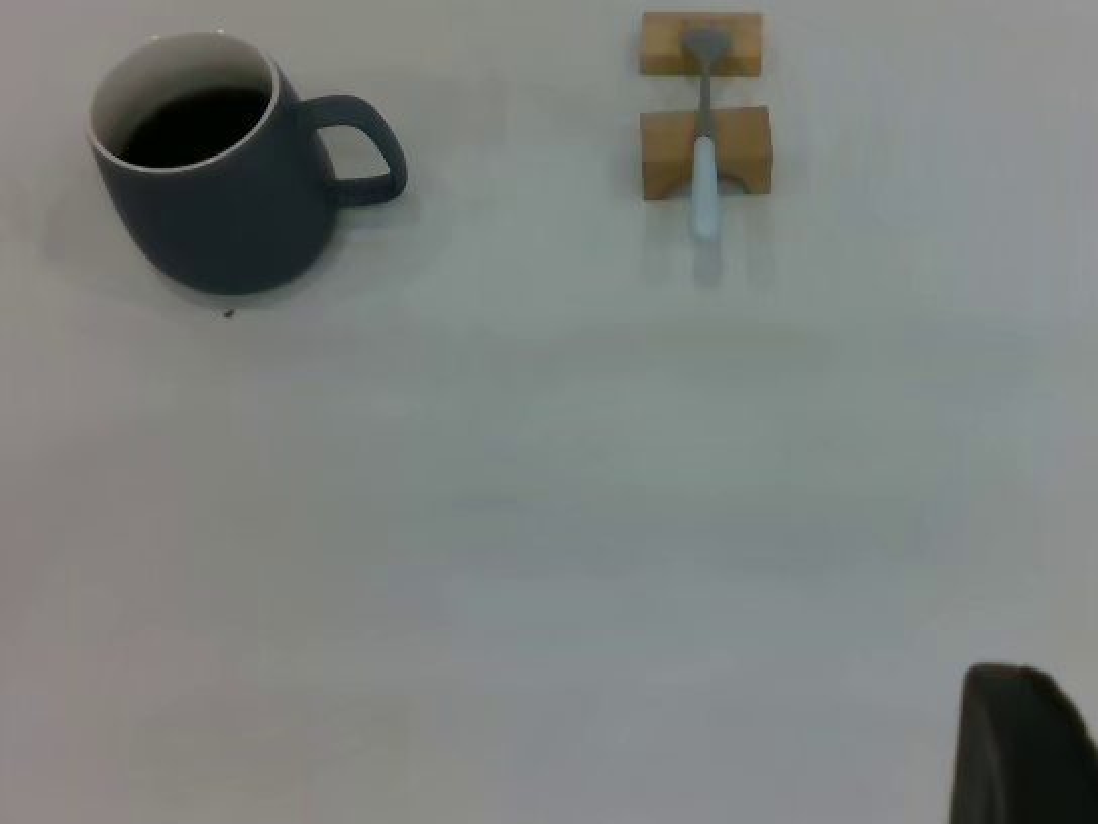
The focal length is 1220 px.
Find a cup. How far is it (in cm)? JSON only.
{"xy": [227, 190], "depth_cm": 52.0}
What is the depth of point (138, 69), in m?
0.535
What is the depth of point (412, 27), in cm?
64.9
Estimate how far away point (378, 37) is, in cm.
64.5
